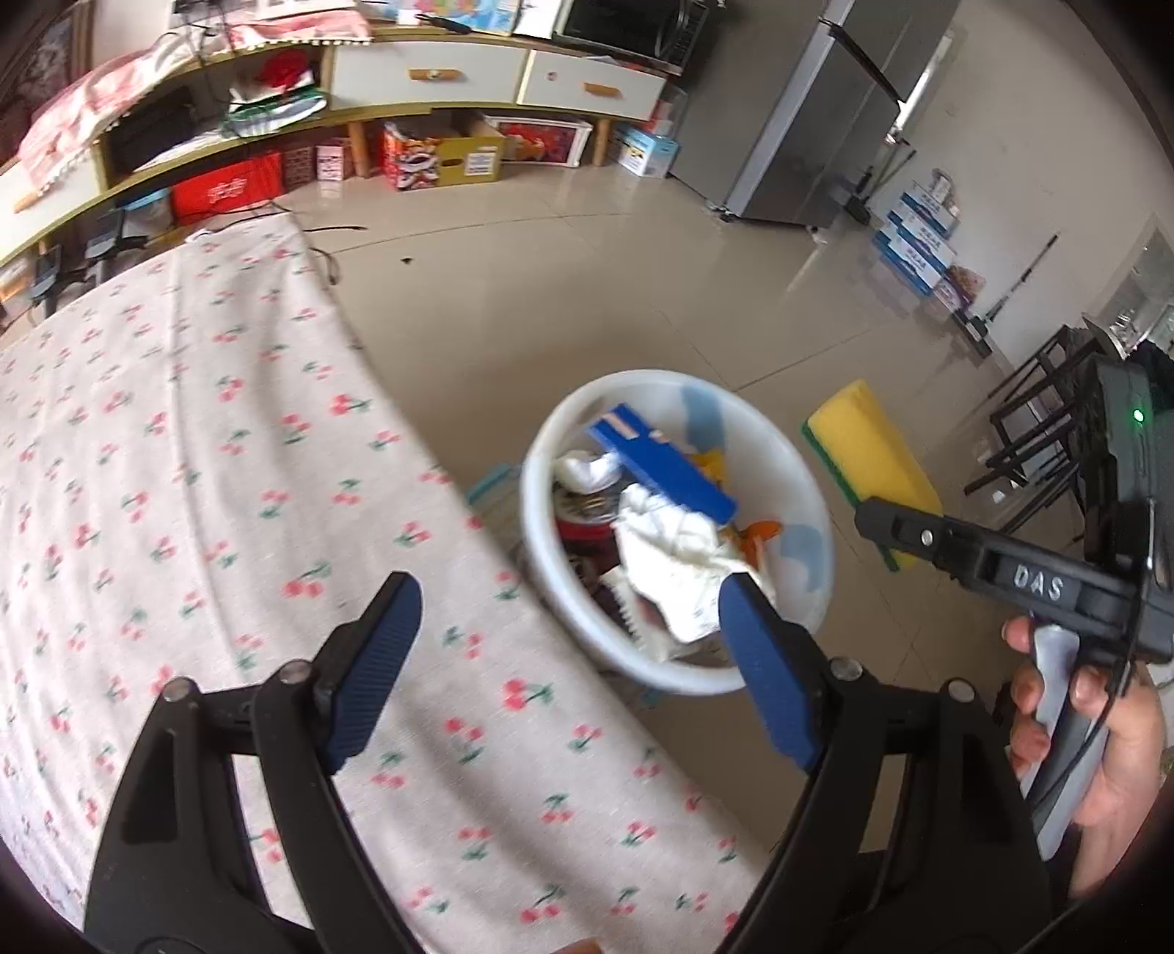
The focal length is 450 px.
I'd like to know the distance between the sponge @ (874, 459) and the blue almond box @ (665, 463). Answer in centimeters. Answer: The distance is about 9.3 centimeters.
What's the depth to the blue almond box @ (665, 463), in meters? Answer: It's 0.176 meters away.
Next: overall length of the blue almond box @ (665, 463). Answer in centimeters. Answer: 6.3 centimeters.
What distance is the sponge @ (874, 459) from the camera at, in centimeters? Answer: Maybe 16.0 centimeters.
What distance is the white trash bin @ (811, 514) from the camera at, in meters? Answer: About 0.251 meters.
